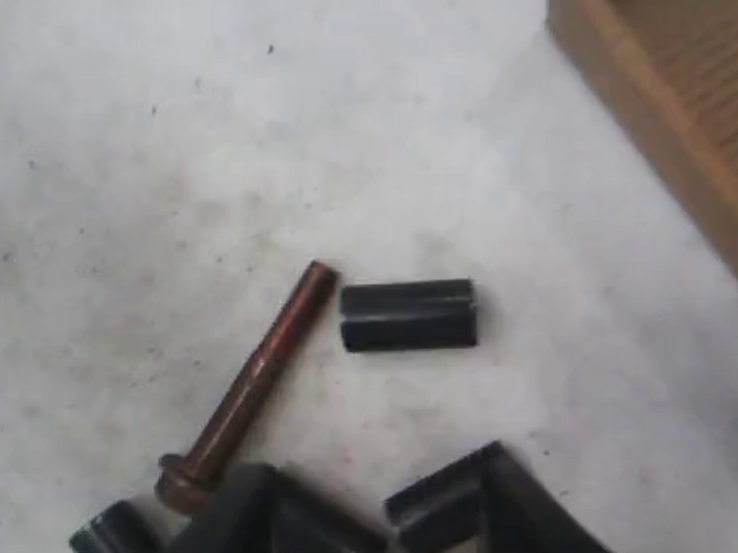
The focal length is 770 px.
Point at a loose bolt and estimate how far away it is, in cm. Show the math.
Location: (248, 387)
Edges: (165, 504), (340, 273)
Size in the image = sqrt((340 - 165)^2 + (504 - 273)^2) = 290 px
Actual size ≈ 7.4 cm
Depth = focal length * actual size / size in the image = 770 * 7.4 / 290 = 19.6 cm
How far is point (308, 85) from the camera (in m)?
0.210
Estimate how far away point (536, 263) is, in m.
0.203
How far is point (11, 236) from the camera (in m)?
0.217
